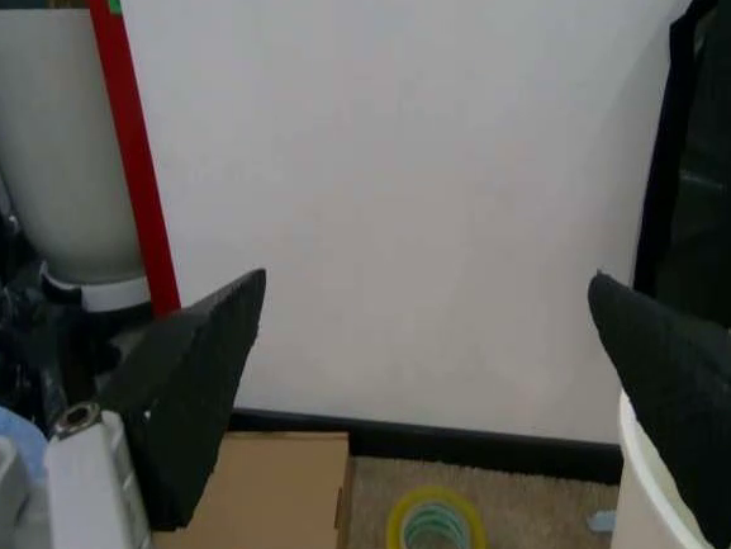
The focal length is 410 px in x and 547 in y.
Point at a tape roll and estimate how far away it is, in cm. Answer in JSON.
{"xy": [432, 510], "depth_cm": 54.1}
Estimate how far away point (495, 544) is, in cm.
54.1
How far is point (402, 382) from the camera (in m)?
0.60
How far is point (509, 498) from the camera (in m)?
0.59
